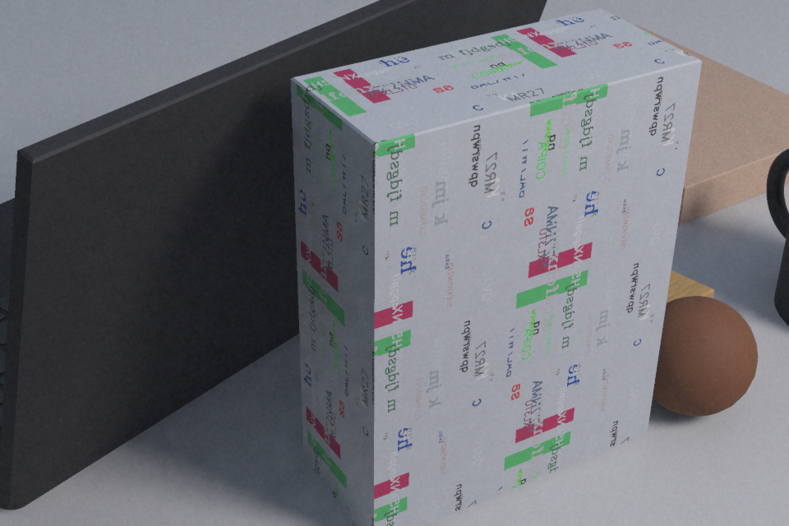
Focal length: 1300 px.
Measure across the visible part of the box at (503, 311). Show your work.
Physical size ~ 19.9 cm
Edges: (494, 32), (510, 489)
Size in the image = sqrt((510 - 494)**2 + (489 - 32)**2) = 457 px
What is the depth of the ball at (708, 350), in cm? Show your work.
Physical size ~ 5.4 cm
Edges: (699, 416), (716, 300)
Size in the image = sqrt((716 - 699)**2 + (416 - 300)**2) = 117 px
Distance from the camera = focal length * physical size / size in the image = 1300 * 5.4 / 117 = 60.0 cm
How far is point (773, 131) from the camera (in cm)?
82.3
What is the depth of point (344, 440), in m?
0.54
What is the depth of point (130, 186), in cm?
47.5
